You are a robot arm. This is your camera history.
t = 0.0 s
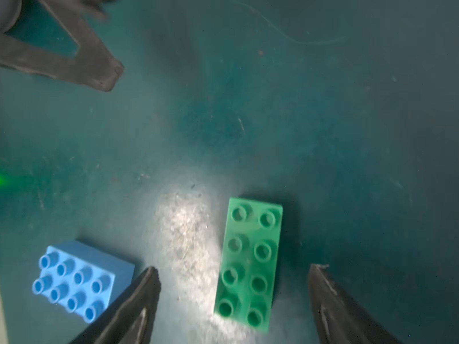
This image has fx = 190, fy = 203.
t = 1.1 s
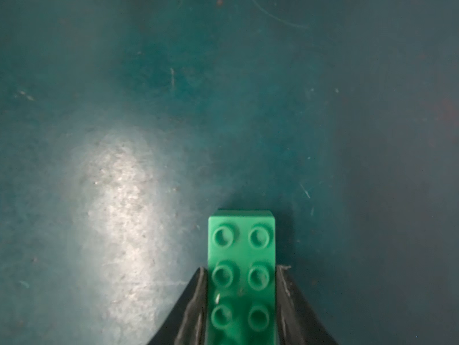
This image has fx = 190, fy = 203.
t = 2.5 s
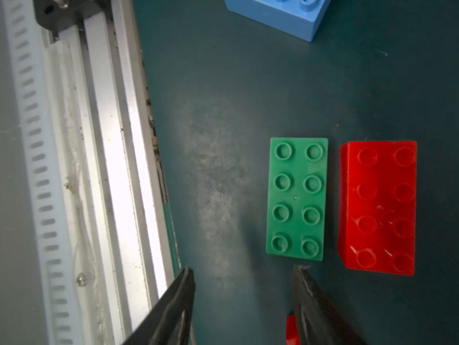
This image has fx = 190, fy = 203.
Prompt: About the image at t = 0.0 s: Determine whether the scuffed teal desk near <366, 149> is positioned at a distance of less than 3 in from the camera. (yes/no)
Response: No.

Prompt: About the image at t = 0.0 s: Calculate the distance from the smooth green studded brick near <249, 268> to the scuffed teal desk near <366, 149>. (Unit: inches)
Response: About 4.0 in.

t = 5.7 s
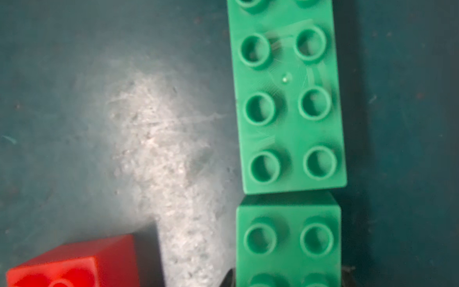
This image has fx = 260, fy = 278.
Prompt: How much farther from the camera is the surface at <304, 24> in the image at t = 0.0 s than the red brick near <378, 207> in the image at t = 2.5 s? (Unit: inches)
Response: 2.0 in.

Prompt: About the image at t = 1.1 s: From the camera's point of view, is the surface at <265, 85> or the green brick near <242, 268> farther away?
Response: The surface at <265, 85>.

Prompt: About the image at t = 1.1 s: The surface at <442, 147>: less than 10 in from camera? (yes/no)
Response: Yes.

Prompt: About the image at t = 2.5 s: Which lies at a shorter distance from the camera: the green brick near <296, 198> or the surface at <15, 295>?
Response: The green brick near <296, 198>.

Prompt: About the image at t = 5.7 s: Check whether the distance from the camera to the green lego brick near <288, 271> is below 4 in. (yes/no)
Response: Yes.

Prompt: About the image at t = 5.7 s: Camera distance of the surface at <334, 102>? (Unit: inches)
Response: About 3.0 in.

